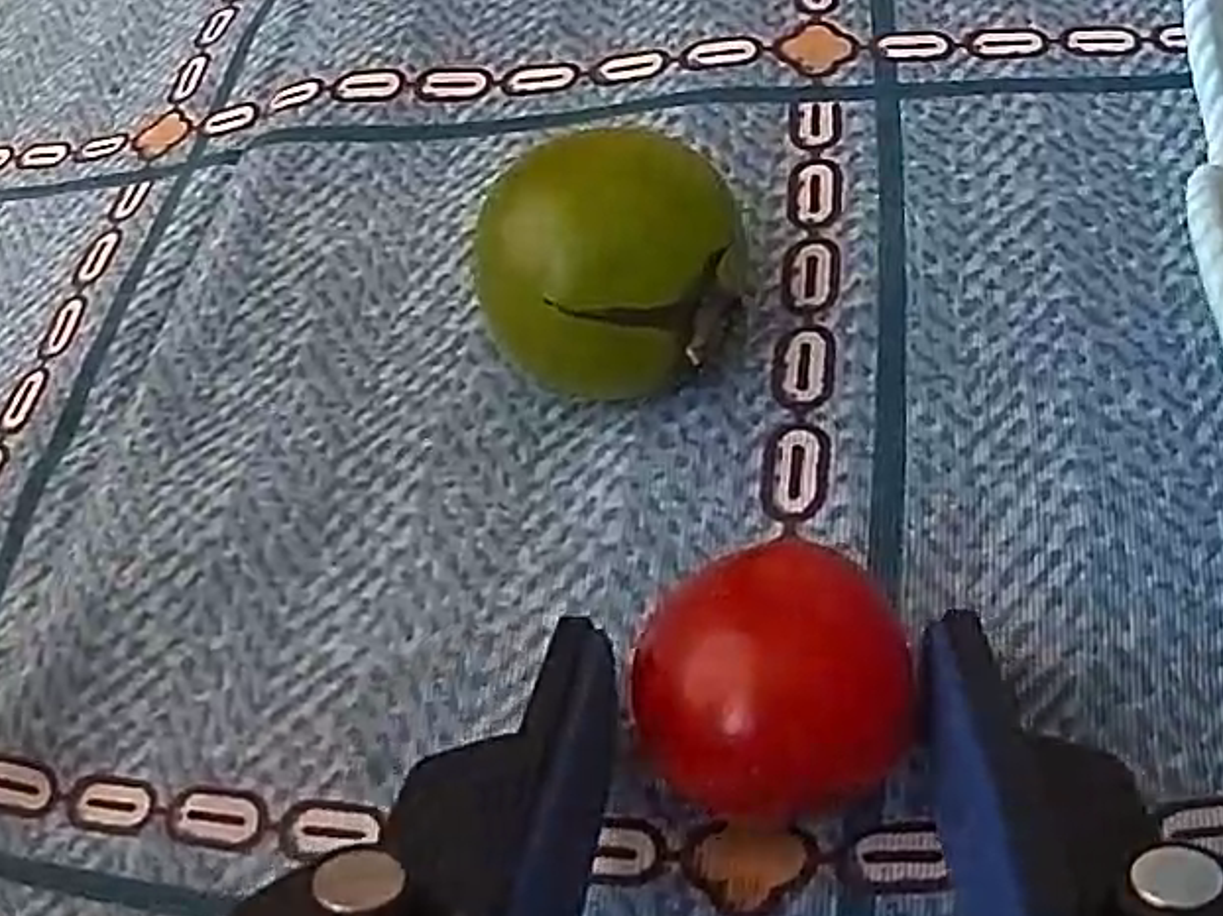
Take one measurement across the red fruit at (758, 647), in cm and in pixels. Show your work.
Physical size ~ 2.6 cm
Opposite edges: (727, 554), (812, 808)
Apparent size = sqrt((812 - 727)**2 + (808 - 554)**2) = 268 px
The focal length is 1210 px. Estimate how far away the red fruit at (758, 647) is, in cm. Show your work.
Distance = focal length * physical size / apparent size = 1210 * 2.6 / 268 = 11.7 cm
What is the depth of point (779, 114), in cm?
18.9
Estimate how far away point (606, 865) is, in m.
0.118
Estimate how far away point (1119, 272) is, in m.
0.161
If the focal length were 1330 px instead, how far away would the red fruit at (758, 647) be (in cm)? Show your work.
Distance = focal length * physical size / apparent size = 1330 * 2.6 / 268 = 12.9 cm
